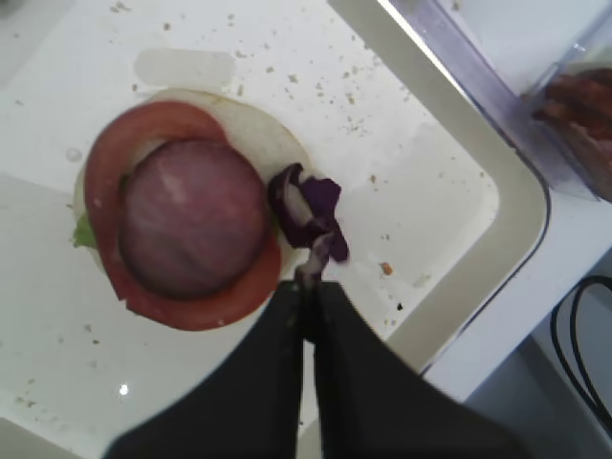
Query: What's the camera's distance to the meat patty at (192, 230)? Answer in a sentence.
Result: The picture puts the meat patty at (192, 230) at a depth of 17.3 cm.
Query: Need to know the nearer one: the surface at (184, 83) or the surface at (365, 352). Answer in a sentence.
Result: Looking at the surface at (184, 83) and the surface at (365, 352), what sits nearer the lens is the surface at (365, 352).
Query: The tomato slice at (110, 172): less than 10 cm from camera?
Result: Nope.
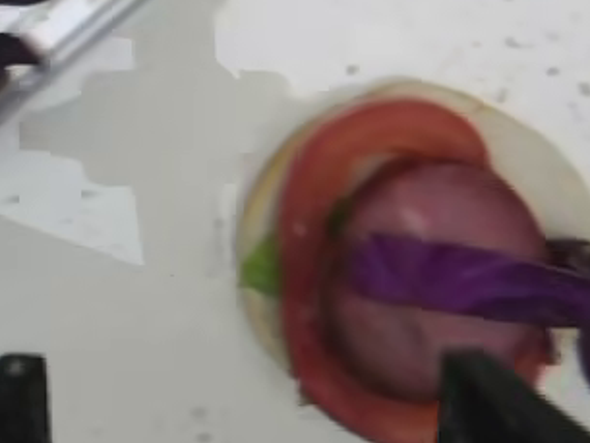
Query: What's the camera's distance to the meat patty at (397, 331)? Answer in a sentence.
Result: The picture puts the meat patty at (397, 331) at a depth of 23.5 cm.
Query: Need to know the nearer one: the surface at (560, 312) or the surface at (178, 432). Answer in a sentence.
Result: Looking at the surface at (560, 312) and the surface at (178, 432), what sits nearer the lens is the surface at (560, 312).
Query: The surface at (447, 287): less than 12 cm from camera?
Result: Nope.
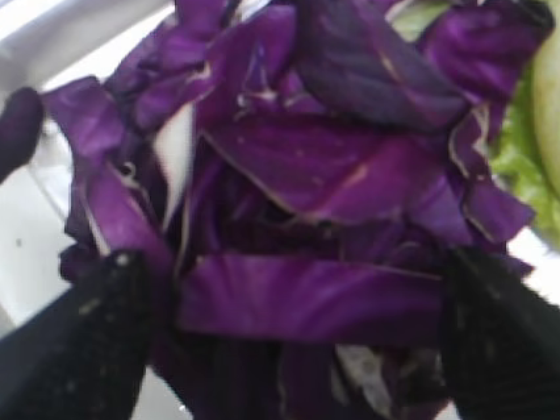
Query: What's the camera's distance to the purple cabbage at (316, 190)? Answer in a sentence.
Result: The picture puts the purple cabbage at (316, 190) at a depth of 12.1 cm.
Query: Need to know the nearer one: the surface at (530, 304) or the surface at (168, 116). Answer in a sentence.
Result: Looking at the surface at (530, 304) and the surface at (168, 116), what sits nearer the lens is the surface at (530, 304).
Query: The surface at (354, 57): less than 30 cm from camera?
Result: Yep.
